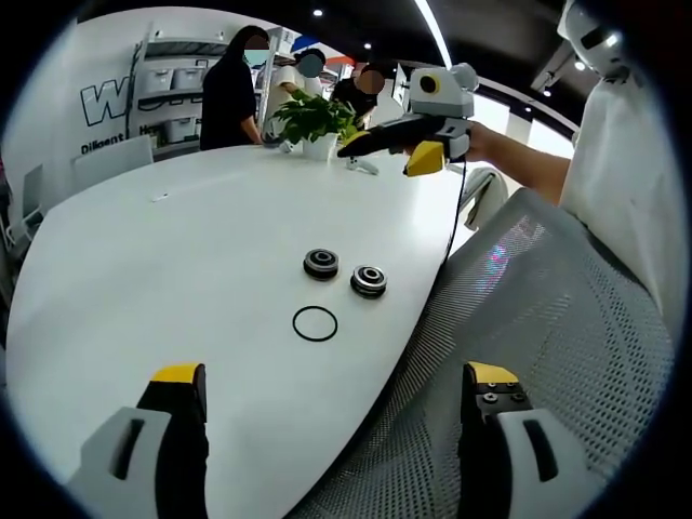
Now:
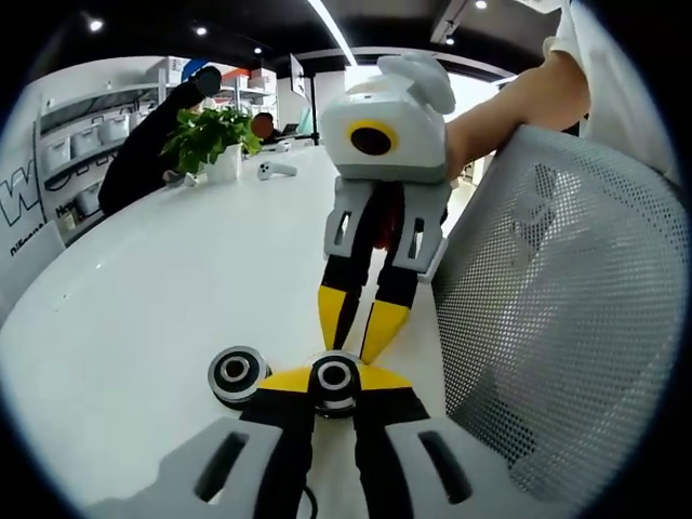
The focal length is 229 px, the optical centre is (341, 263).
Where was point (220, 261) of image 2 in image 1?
[313, 213]
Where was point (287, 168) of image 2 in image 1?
[370, 166]
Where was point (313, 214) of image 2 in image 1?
[382, 208]
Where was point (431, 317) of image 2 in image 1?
[431, 283]
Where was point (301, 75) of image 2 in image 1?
[403, 84]
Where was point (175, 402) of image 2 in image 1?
[272, 269]
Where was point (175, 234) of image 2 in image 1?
[277, 185]
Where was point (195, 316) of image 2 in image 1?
[294, 235]
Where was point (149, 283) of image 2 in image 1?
[257, 208]
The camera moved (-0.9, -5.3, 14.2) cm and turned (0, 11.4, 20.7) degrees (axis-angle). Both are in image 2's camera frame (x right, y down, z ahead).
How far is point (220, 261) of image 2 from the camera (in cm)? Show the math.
Same point in image 1: (313, 213)
Lens distortion: too large to triangulate
Depth ≈ 26.4 cm
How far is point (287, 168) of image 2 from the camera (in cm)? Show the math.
Same point in image 1: (370, 166)
Lens distortion: too large to triangulate
Depth ≈ 65.8 cm
